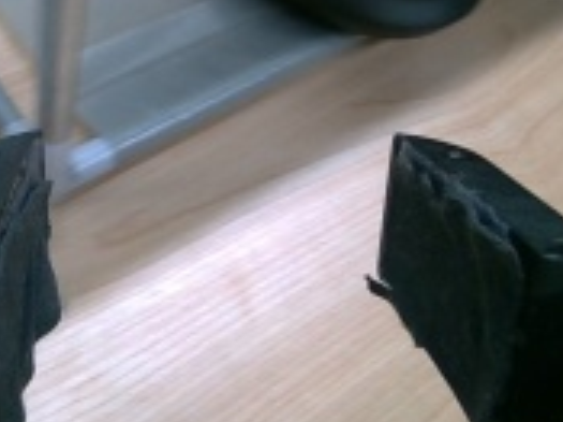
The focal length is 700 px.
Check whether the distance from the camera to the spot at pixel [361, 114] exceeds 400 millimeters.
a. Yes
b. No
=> b.
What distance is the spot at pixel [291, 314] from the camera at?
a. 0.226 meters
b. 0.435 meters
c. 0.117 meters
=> a.
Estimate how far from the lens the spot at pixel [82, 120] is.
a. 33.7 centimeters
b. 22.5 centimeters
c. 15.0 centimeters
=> b.
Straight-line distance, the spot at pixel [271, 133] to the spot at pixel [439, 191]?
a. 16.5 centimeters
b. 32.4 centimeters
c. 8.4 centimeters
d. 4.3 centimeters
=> a.
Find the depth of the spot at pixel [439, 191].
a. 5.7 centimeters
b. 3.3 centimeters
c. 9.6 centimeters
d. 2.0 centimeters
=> c.
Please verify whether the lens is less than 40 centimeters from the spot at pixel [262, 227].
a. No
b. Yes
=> b.
